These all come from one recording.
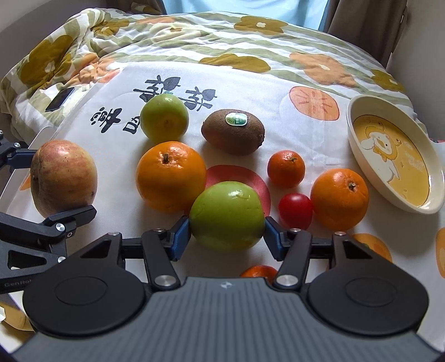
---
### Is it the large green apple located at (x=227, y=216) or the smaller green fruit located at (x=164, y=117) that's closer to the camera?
large green apple

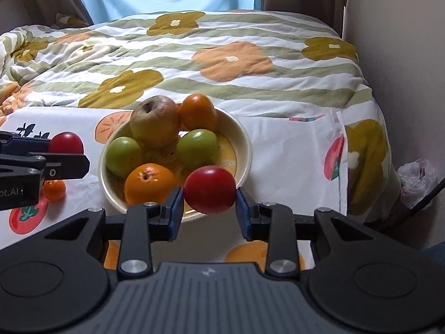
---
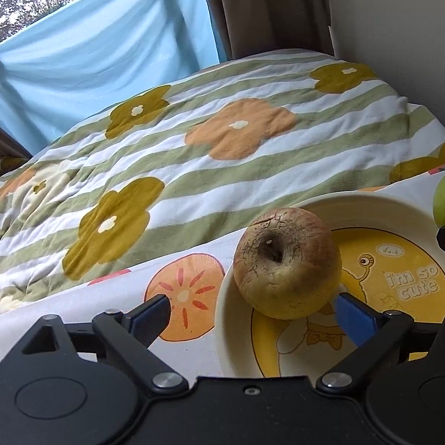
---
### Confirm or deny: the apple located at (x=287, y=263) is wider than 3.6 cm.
yes

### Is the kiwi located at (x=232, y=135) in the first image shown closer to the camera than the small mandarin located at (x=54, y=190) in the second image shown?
yes

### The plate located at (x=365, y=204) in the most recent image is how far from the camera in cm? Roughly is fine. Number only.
23

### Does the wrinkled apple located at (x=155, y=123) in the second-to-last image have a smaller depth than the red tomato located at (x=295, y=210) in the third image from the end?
no

